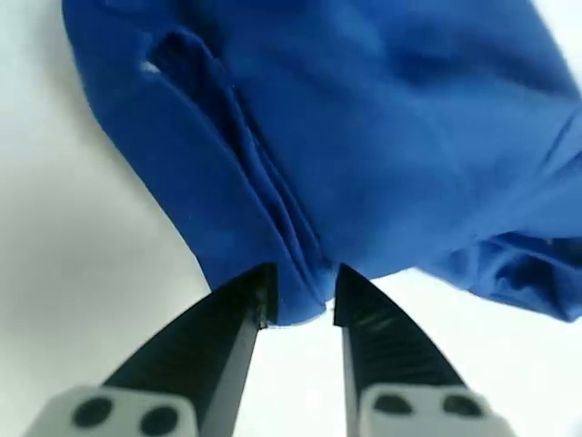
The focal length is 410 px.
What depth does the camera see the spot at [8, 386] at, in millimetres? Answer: 164 mm
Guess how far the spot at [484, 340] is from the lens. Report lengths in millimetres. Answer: 171 mm
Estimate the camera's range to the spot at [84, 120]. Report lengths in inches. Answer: 6 in
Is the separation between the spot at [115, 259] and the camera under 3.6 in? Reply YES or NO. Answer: NO
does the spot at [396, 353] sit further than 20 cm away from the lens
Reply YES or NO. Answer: NO
